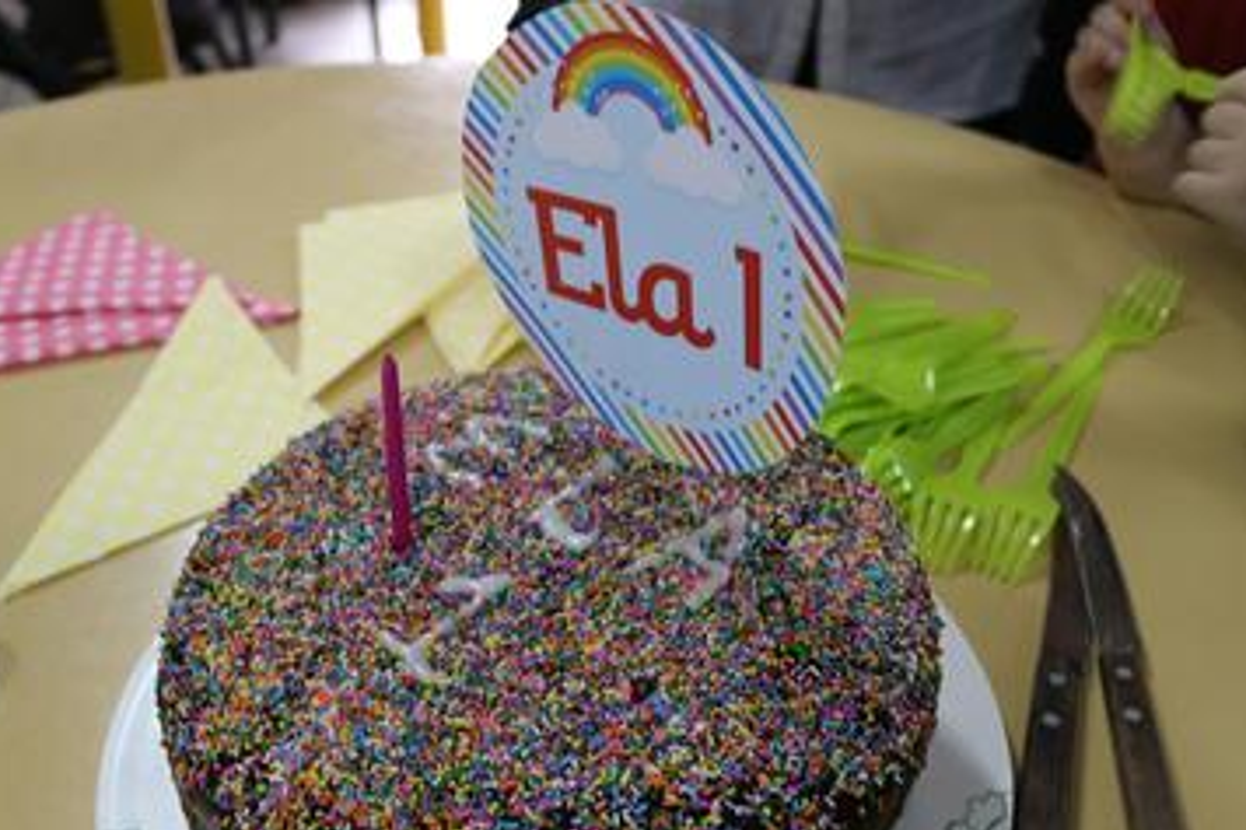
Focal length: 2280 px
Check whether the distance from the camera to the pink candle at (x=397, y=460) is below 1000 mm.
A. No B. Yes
B. Yes
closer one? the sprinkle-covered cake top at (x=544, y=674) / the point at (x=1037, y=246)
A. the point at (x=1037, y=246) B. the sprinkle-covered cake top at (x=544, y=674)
B. the sprinkle-covered cake top at (x=544, y=674)
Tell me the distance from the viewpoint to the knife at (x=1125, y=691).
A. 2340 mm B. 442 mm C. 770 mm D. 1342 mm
C. 770 mm
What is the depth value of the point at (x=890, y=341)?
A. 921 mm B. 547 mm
A. 921 mm
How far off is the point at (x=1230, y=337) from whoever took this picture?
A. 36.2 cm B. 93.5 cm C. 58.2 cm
B. 93.5 cm
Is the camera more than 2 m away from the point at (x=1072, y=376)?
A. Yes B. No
B. No
